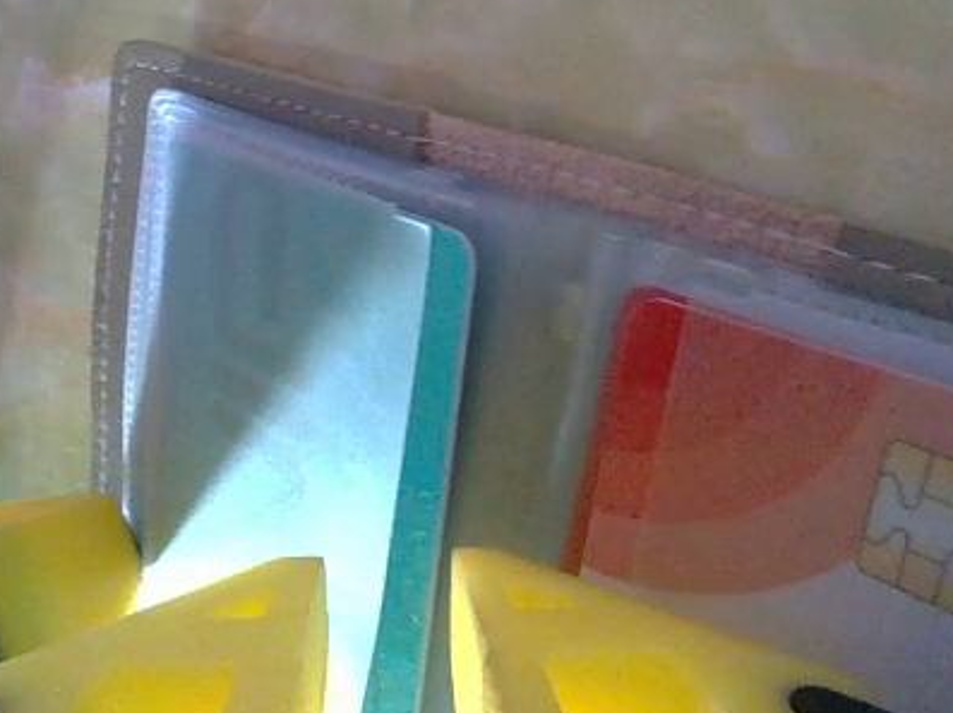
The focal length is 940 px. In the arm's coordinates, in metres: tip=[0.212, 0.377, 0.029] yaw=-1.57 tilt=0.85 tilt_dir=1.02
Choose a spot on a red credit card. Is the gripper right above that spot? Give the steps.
Red credit card: pixel (752, 447)
Spot straight below the gripper: (491, 552)
Gap right in the picture ≈ 0.029 m
Gap up in the picture ≈ 0.017 m
Picture right, in the arm's axes = (cos(yaw), sin(yaw)) = (cos(-1.57), sin(-1.57)) = (0.001, -1.000)
Picture up, in the arm's axes = (-sin(yaw), cos(yaw)) = (1.000, 0.001)
Move = gap right · picture right + gap up · picture up = 0.029 · (0.001, -1.000) + 0.017 · (1.000, 0.001) = (0.017, -0.029) m
Target = tip + move = (0.212, 0.377) + (0.017, -0.029) = (0.229, 0.348) m
Distance to move = √(0.017² + (-0.029)²) = 0.034 m
Lined up (within 0.02 m)? 0.034 ≥ 0.02, so no
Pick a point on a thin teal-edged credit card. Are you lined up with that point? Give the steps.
Thin teal-edged credit card: pixel (411, 471)
Spot straight below the gripper: (491, 552)
Gap right in the picture ≈ -0.010 m
Gap up in the picture ≈ 0.008 m
Picture right, in the arm's axes = (cos(yaw), sin(yaw)) = (cos(-1.57), sin(-1.57)) = (0.001, -1.000)
Picture up, in the arm's axes = (-sin(yaw), cos(yaw)) = (1.000, 0.001)
Move = gap right · picture right + gap up · picture up = -0.010 · (0.001, -1.000) + 0.008 · (1.000, 0.001) = (0.008, 0.010) m
Target = tip + move = (0.212, 0.377) + (0.008, 0.010) = (0.220, 0.387) m
Distance to move = √(0.008² + 0.010²) = 0.013 m
Lined up (within 0.02 m)? 0.013 < 0.02, so yes
